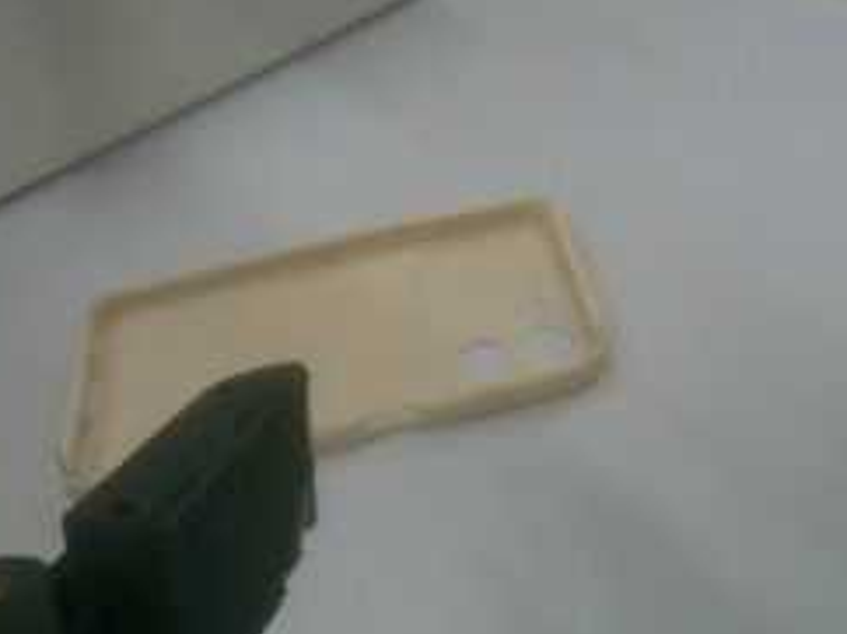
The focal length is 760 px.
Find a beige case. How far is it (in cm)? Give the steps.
Pixel: (439, 320)
Edges: (76, 406), (590, 284)
Apparent span = √((590 − 76)² + (406 − 284)²) = 528 px
Actual span ≈ 17.1 cm
Depth = focal length × actual span / apparent span = 760 × 17.1 / 528 = 24.6 cm
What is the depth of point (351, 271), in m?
0.270
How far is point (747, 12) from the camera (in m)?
0.350
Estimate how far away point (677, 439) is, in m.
0.218
